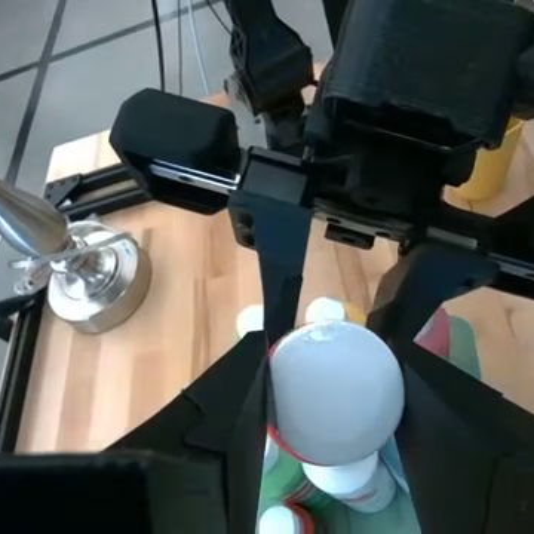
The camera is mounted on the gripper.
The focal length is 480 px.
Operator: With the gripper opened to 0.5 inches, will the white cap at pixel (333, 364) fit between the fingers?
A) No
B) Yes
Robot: A)
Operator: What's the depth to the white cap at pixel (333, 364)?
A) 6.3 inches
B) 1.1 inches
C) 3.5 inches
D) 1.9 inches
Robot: C)
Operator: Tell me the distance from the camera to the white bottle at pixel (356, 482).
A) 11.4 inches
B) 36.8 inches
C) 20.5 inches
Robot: A)
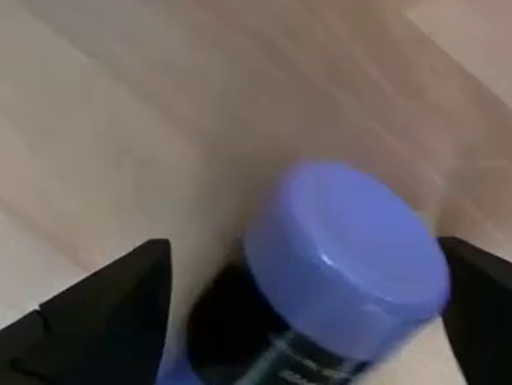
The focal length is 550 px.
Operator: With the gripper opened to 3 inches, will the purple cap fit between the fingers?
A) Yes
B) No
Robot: A)
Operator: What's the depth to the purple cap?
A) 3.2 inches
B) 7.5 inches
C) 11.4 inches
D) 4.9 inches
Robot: A)
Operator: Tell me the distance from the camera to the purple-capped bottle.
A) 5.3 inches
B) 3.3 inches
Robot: B)
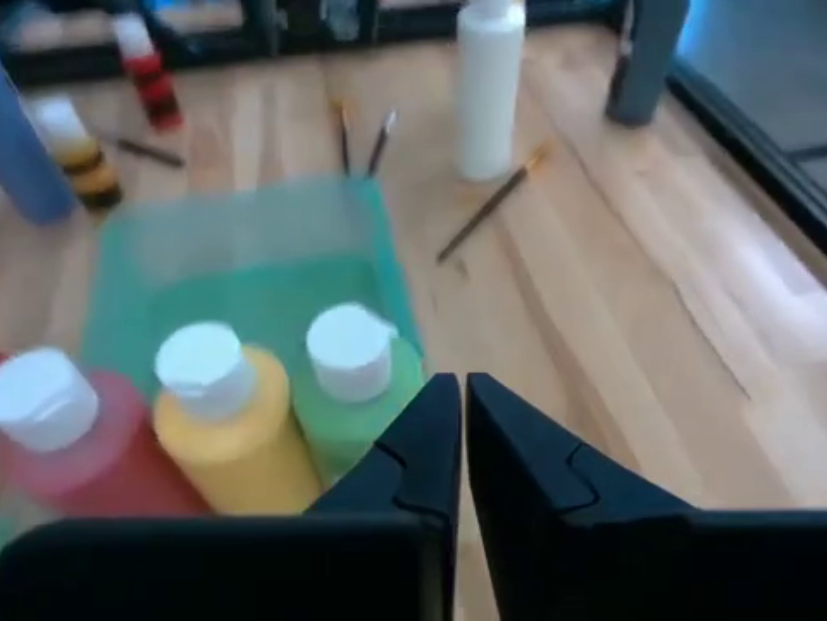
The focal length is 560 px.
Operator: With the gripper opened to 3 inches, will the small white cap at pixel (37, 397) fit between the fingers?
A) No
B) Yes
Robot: B)
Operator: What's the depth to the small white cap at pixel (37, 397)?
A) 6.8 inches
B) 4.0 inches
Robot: A)
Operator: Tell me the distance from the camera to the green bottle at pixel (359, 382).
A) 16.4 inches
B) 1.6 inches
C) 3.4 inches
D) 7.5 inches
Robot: D)
